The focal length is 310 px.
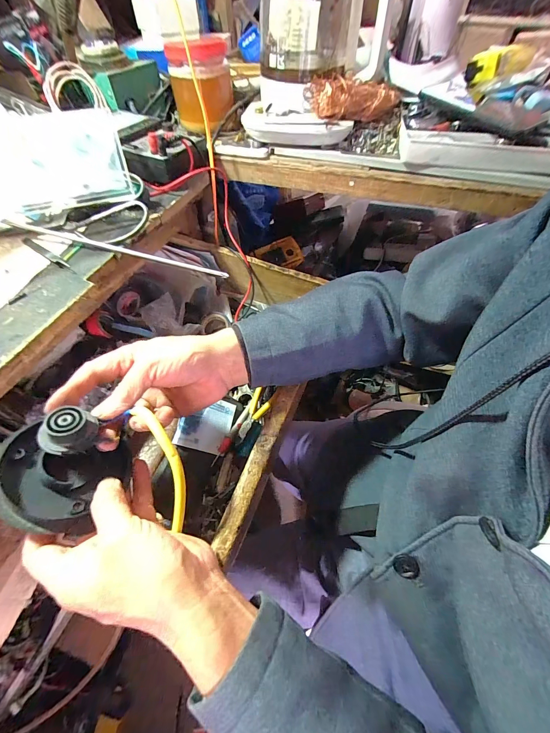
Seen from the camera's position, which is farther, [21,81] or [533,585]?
[21,81]

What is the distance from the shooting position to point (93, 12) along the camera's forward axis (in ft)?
1.78

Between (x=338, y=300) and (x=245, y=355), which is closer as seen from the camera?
(x=245, y=355)

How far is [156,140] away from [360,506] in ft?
1.75

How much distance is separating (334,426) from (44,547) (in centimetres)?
43.4

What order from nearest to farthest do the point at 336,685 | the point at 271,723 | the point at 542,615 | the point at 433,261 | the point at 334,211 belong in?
the point at 542,615 → the point at 271,723 → the point at 336,685 → the point at 433,261 → the point at 334,211

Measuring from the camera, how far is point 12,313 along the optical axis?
30.6cm

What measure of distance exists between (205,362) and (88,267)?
0.625 ft

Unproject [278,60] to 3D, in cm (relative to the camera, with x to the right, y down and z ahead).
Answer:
(0.4, -44.1, 44.2)

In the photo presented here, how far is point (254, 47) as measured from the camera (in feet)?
1.96

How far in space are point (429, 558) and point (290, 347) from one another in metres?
0.23

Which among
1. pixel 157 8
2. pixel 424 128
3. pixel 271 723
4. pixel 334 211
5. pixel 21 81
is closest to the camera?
pixel 271 723

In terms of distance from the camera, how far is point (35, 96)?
0.49m

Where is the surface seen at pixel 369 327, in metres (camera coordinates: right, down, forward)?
(0.108, -0.044, 0.350)

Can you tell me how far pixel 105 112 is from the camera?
0.39 meters

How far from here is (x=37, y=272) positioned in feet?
1.12

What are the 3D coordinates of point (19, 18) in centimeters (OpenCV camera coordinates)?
(-35.4, -48.4, 42.6)

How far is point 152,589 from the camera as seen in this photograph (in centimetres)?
19.4

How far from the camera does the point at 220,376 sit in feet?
0.99

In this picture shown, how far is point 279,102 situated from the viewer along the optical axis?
463mm

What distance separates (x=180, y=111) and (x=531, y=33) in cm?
250.8

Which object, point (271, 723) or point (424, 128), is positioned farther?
point (424, 128)

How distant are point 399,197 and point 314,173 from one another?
13.0cm
